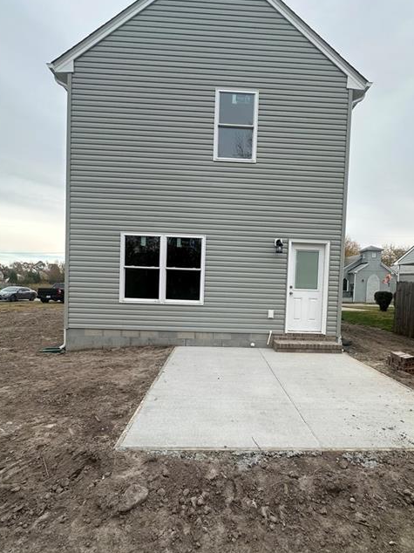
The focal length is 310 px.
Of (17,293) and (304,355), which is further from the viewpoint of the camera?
(17,293)

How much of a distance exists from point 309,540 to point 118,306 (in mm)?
5979

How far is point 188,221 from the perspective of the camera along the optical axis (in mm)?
7063

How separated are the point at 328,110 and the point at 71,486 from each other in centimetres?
807

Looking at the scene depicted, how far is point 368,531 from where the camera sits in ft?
5.93

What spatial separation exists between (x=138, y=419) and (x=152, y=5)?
837 cm

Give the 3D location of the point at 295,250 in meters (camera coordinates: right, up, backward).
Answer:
(2.05, 0.57, -7.09)

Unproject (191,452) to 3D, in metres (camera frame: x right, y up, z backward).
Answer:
(-0.14, -1.56, -2.65)

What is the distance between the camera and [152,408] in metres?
3.58

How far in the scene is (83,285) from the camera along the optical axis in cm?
706

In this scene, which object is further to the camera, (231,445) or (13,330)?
(13,330)

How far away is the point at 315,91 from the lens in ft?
23.3

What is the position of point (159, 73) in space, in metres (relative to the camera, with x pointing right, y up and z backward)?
(-1.02, 4.40, -7.17)

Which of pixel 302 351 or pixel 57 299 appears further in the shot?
pixel 57 299

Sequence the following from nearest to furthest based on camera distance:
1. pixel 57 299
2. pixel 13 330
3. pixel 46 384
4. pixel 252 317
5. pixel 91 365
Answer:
pixel 46 384 → pixel 91 365 → pixel 252 317 → pixel 13 330 → pixel 57 299

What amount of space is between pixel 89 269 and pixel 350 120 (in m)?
6.82

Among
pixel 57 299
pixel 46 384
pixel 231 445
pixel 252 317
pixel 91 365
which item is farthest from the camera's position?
pixel 57 299

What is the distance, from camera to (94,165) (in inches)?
281

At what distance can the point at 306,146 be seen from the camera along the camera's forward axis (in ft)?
23.1

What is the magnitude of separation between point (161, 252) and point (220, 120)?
322cm

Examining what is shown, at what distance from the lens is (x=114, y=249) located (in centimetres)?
708

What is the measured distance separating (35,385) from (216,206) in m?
4.86

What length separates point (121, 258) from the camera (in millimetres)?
7073
